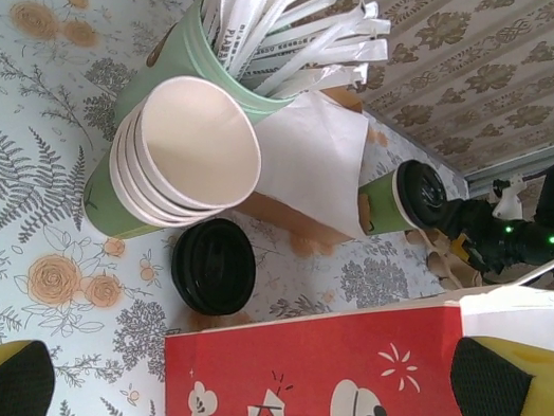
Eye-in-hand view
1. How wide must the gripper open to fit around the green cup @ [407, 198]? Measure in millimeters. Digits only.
97
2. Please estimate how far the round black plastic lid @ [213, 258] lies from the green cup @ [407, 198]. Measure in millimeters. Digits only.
245
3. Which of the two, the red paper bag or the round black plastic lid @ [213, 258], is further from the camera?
round black plastic lid
